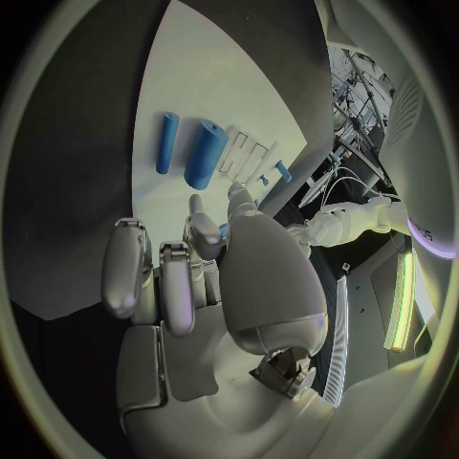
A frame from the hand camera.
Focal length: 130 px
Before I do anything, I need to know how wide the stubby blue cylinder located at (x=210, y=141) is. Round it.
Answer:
3 cm.
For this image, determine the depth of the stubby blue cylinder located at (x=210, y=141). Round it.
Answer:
11 cm.
